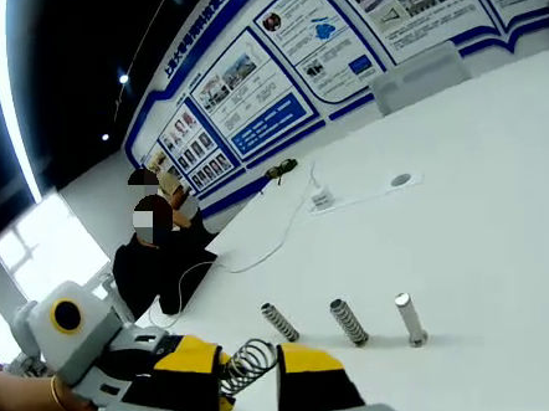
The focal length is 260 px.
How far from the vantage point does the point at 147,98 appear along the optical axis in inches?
126.47

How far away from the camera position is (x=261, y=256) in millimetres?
544

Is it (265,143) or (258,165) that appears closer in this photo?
(265,143)

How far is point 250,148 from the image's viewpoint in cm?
292.1

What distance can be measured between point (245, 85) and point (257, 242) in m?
2.239

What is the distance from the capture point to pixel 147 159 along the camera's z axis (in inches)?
162.33

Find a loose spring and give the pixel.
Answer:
(246, 355)

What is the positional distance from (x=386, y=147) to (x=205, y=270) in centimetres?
58.4

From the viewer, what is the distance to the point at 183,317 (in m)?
0.503

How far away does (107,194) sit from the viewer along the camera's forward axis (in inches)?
162.52

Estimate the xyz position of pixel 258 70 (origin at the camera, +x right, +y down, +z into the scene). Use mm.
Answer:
(-123, -1294, 2251)

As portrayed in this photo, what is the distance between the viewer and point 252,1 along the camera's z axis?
1.799 meters

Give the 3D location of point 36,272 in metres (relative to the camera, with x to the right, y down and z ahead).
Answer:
(-3.902, 1.048, 2.860)

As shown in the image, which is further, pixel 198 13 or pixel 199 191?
pixel 199 191

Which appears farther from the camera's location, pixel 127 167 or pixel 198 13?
pixel 127 167

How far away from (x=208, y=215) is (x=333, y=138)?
103.20 inches

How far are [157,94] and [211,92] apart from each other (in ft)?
3.332

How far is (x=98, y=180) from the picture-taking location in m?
4.063
